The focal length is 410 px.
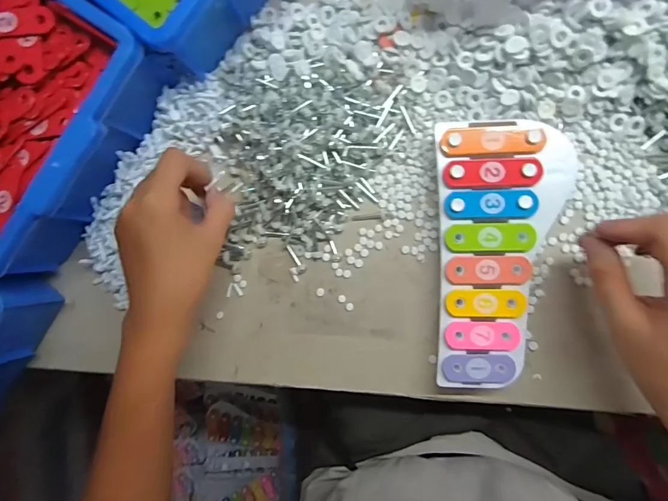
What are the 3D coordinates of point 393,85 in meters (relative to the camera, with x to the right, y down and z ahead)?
(0.055, -0.153, 0.382)

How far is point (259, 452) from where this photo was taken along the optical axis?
1019 mm

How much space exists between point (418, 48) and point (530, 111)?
11.5cm

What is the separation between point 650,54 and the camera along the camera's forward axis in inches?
12.92

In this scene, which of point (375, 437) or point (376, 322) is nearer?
point (376, 322)

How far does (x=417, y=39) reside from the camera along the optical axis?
1.232ft

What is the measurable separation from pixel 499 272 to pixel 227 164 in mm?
274

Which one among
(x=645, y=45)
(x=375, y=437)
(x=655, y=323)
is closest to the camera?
(x=655, y=323)

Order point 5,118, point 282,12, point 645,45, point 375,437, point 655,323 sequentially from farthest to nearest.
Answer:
point 375,437
point 282,12
point 5,118
point 645,45
point 655,323

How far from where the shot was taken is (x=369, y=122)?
38.3 cm

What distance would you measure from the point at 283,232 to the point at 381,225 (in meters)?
0.094

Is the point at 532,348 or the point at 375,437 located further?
the point at 375,437

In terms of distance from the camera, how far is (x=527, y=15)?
0.332 metres

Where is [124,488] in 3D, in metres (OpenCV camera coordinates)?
(-0.168, 0.191, 0.331)

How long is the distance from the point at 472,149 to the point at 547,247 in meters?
0.114

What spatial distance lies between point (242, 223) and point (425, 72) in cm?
22.4

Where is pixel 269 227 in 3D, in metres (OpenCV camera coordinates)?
(-0.063, -0.023, 0.403)

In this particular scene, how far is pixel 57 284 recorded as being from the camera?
43.0 cm

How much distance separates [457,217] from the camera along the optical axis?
1.148 feet

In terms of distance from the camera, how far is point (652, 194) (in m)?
0.359

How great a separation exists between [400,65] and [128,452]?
0.404 m

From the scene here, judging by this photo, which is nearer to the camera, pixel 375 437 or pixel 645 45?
pixel 645 45

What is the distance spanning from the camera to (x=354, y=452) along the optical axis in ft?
1.498
